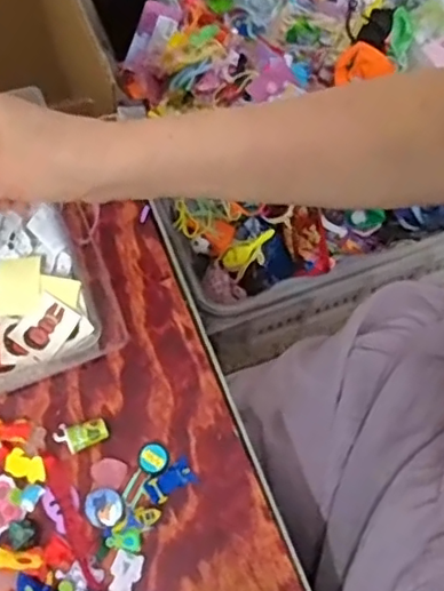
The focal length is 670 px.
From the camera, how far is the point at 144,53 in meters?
0.785

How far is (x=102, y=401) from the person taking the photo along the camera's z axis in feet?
1.470

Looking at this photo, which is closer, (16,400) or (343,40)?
(16,400)

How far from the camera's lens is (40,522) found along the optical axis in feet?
1.386

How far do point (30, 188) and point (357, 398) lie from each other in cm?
29.2

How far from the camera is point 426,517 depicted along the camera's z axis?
0.393 meters

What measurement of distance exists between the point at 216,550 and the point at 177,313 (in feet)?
0.524

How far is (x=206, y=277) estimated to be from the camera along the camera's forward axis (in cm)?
71.9

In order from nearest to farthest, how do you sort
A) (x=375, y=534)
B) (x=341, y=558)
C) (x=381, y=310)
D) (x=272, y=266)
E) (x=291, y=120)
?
1. (x=291, y=120)
2. (x=375, y=534)
3. (x=341, y=558)
4. (x=381, y=310)
5. (x=272, y=266)

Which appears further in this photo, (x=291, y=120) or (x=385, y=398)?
(x=385, y=398)

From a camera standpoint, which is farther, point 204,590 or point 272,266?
point 272,266

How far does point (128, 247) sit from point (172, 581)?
0.756ft

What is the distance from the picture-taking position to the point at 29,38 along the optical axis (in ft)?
2.710

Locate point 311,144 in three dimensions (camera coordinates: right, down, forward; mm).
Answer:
(49, -84, 380)

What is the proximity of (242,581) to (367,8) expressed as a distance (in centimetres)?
63.1

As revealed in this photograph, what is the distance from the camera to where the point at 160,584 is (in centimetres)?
41.2

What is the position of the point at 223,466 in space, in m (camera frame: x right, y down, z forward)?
(0.001, 0.112, 0.437)

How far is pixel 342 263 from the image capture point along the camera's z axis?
2.326ft

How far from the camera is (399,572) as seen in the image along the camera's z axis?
40.7cm

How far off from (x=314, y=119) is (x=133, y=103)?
417 mm

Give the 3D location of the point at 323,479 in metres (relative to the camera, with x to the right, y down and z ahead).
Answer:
(0.075, 0.137, 0.503)

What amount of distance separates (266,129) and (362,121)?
0.179 feet

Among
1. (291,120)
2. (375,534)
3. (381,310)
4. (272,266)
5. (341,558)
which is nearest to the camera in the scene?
(291,120)
